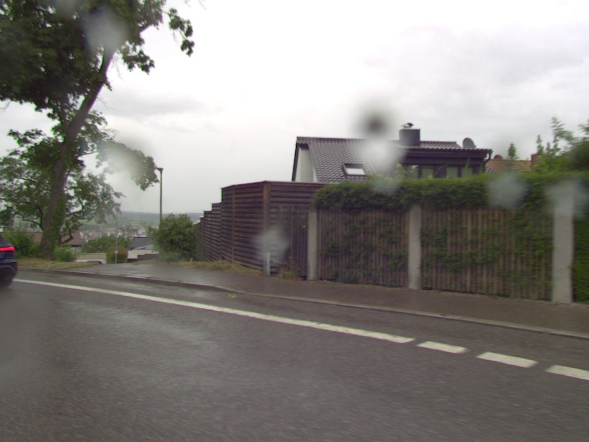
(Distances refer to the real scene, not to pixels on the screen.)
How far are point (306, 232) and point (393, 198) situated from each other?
2.39 metres

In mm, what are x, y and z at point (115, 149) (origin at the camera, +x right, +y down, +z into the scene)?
(-6424, -2515, 18414)

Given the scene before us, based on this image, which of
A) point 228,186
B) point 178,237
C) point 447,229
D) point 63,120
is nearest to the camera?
point 447,229

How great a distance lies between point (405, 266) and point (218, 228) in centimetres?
817

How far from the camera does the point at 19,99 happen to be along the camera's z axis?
17.1 m

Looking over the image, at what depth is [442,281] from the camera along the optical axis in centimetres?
850

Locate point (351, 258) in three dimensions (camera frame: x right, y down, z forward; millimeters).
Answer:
(1143, 726, 9853)

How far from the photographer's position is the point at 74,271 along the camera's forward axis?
13360 millimetres

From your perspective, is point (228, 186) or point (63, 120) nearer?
point (228, 186)

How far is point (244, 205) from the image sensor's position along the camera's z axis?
12.5m

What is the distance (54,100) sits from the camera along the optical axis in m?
16.8

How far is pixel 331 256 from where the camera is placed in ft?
34.6

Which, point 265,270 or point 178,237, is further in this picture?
point 178,237

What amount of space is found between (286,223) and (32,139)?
9.87 meters

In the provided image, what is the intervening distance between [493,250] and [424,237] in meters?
1.25

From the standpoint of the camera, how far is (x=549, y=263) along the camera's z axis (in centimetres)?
732

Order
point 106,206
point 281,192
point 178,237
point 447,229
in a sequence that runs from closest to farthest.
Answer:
point 447,229 < point 281,192 < point 178,237 < point 106,206

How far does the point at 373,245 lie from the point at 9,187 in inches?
1106

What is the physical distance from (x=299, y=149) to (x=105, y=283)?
1909 centimetres

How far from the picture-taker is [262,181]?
453 inches

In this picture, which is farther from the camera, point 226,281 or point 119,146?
point 119,146

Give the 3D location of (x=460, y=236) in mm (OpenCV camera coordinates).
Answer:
(2821, 252, 8357)

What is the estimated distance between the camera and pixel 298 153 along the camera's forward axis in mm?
29361
